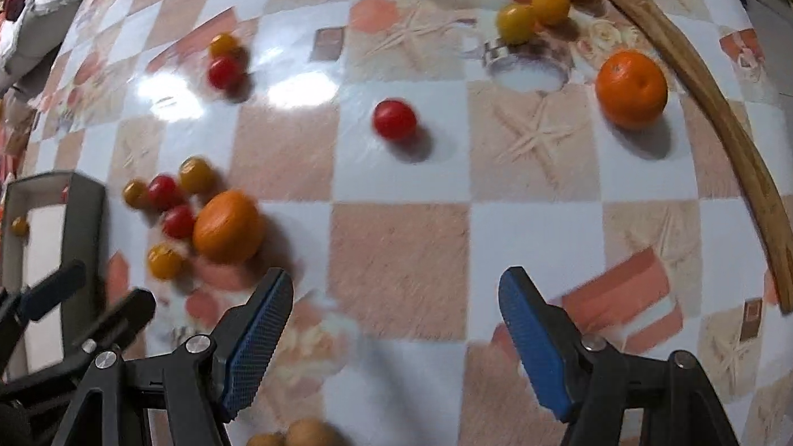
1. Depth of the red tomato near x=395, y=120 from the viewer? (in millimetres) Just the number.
155
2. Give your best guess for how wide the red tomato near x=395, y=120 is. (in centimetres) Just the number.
2
